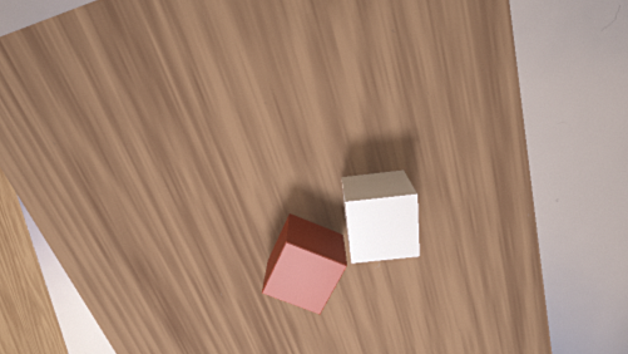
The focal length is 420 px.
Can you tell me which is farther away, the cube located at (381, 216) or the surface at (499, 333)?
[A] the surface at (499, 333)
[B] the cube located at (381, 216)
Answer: A
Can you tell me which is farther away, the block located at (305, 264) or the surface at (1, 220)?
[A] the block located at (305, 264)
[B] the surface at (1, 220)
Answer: B
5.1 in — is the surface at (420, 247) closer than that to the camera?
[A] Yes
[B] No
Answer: B
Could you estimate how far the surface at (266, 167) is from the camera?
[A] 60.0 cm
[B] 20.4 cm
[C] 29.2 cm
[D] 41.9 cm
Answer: C
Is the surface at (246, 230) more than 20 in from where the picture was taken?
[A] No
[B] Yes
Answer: A
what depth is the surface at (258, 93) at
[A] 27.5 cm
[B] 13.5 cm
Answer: A
